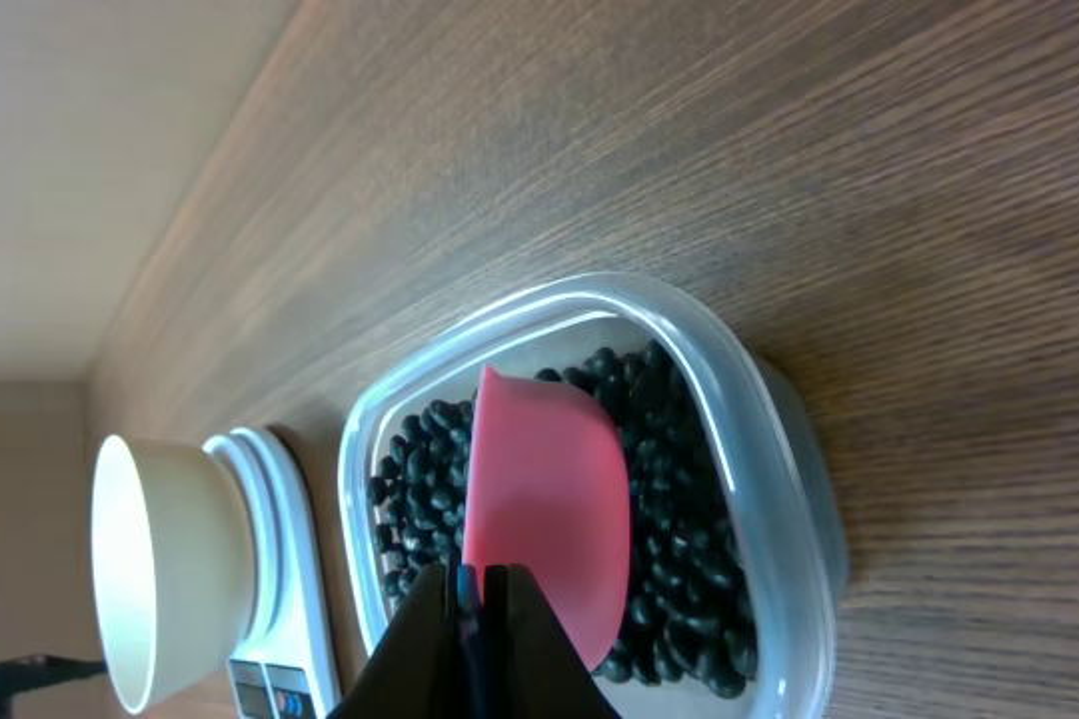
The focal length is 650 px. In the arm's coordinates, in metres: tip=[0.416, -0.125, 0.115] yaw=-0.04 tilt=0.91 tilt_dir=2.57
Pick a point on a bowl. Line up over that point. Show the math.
Bowl: at (616, 310)
Spot straight below the gripper: (803, 485)
Error right in the picture ≈ -0.017 m
Error up in the picture ≈ 0.044 m
Picture right, in the arm's axes = (cos(yaw), sin(yaw)) = (cos(-0.04), sin(-0.04)) = (0.999, -0.040)
Picture up, in the arm's axes = (-sin(yaw), cos(yaw)) = (0.040, 0.999)
Move = error right · picture right + error up · picture up = -0.017 · (0.999, -0.040) + 0.044 · (0.040, 0.999) = (-0.015, 0.045) m
Goal = tip + move = (0.416, -0.125) + (-0.015, 0.045) = (0.401, -0.080) m
Length of the move = √((-0.015)² + 0.045²) = 0.047 m
Lined up to begin with (within 0.02 m)? 0.047 ≥ 0.02, so no
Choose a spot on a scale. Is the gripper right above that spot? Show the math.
Scale: at (282, 676)
Spot straight below the gripper: (803, 485)
Error right in the picture ≈ -0.316 m
Error up in the picture ≈ -0.175 m
Picture right, in the arm's axes = (cos(yaw), sin(yaw)) = (cos(-0.04), sin(-0.04)) = (0.999, -0.040)
Picture up, in the arm's axes = (-sin(yaw), cos(yaw)) = (0.040, 0.999)
Move = error right · picture right + error up · picture up = -0.316 · (0.999, -0.040) + (-0.175) · (0.040, 0.999) = (-0.323, -0.162) m
Goal = tip + move = (0.416, -0.125) + (-0.323, -0.162) = (0.093, -0.287) m
Length of the move = √((-0.323)² + (-0.162)²) = 0.361 m
Lined up (within 0.02 m)? 0.361 ≥ 0.02, so no
